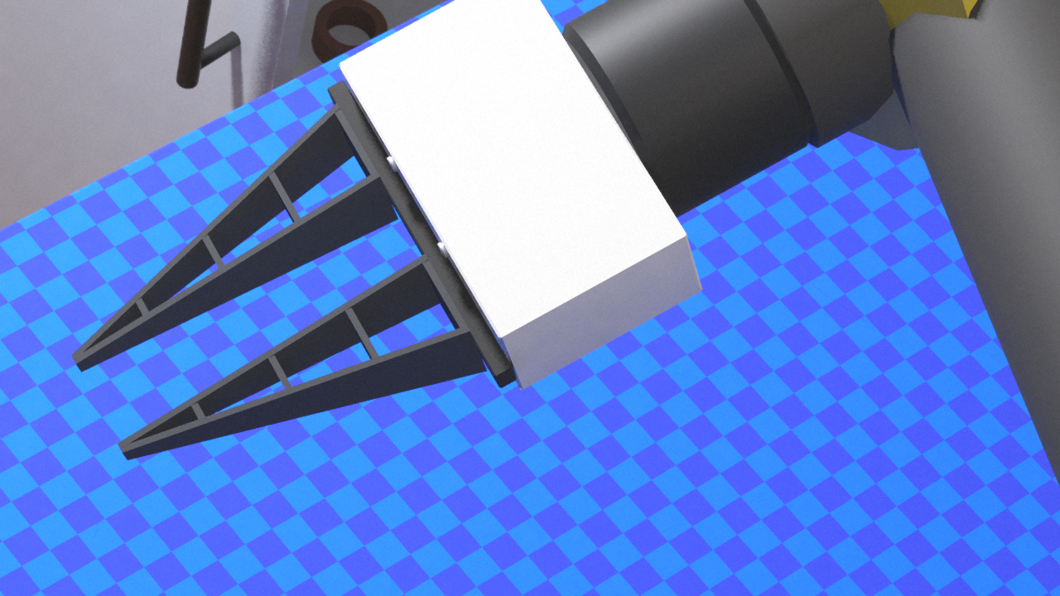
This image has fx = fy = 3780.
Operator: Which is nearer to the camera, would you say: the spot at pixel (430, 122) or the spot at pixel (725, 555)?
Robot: spot at pixel (430, 122)
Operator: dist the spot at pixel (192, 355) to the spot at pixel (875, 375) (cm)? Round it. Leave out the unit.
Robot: 26
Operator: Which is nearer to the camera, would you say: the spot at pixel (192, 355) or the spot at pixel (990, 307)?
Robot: spot at pixel (990, 307)
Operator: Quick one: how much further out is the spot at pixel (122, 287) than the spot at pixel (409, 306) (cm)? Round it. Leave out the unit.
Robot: 27
